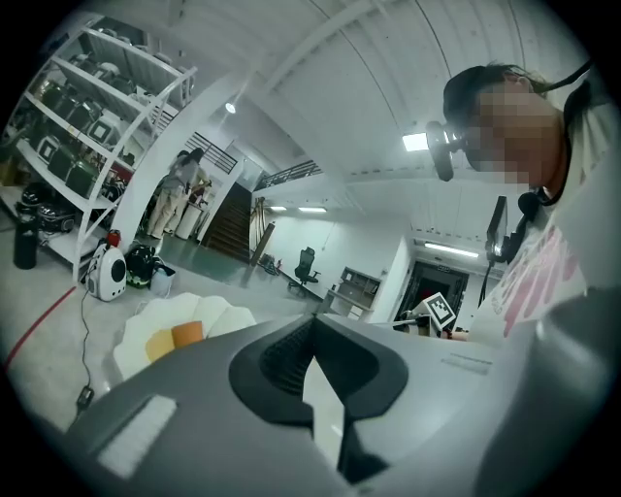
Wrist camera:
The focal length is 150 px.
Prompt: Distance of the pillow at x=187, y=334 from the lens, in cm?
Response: 60.2cm or so.

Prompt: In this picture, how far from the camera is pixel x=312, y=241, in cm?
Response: It's 441.7cm away.

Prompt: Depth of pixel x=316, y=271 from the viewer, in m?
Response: That's 3.833m.

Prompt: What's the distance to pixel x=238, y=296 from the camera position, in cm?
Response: Roughly 185.2cm.

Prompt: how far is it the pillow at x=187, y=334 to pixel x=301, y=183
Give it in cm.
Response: My estimate is 389.5cm.

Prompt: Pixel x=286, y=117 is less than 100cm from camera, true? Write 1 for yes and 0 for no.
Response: 0

